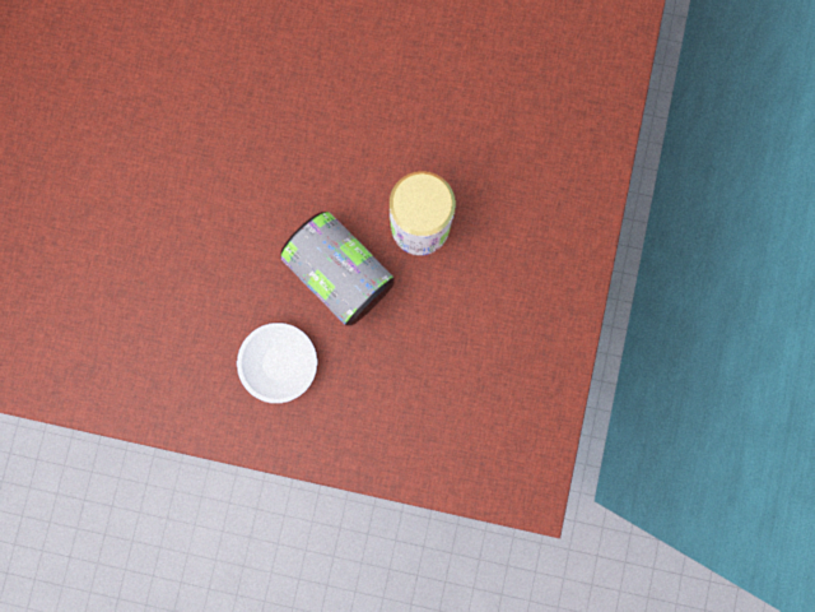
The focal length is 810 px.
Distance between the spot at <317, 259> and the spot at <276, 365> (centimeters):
14
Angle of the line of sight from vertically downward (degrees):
6
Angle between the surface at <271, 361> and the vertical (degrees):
90
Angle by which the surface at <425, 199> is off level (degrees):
0
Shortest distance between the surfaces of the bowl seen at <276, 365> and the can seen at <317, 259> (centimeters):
4
